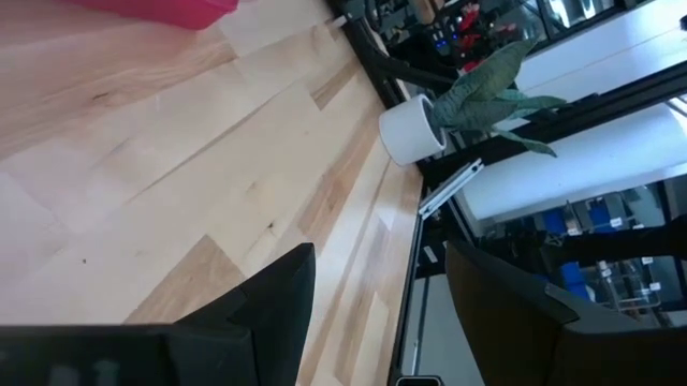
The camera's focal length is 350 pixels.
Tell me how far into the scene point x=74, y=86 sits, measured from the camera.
18.6cm.
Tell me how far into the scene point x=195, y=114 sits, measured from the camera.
25.0cm.
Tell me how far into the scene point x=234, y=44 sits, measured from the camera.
31.4cm.
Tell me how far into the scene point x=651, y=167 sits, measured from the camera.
359.6cm.
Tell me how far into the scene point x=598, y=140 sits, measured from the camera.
368.1cm.
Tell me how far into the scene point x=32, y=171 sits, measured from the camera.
15.9cm.
